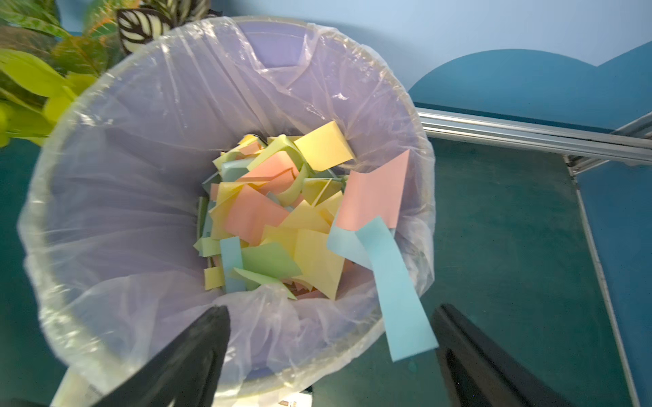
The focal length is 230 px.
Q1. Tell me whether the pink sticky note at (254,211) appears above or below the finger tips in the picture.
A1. Above.

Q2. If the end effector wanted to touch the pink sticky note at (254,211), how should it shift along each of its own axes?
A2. Left 8.0 centimeters, down 4.0 centimeters, forward 15.6 centimeters.

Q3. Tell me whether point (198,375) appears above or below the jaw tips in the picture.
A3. Below.

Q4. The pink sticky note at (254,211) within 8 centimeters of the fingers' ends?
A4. No.

